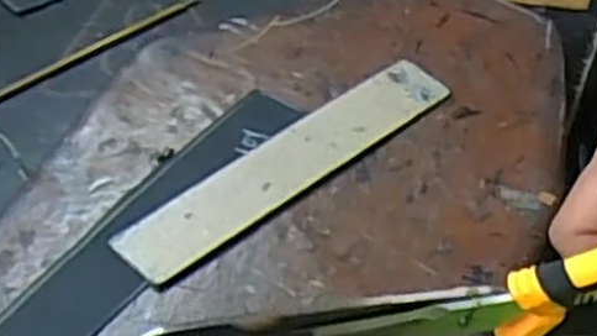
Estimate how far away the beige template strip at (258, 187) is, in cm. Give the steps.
Opposite edges: (131, 268), (429, 76)
Real size ~ 13.1 cm
Size in the image = sqrt((429 - 131)**2 + (268 - 76)**2) = 354 px
Focal length ~ 880 px
Depth = focal length * real size / size in the image = 880 * 13.1 / 354 = 32.6 cm
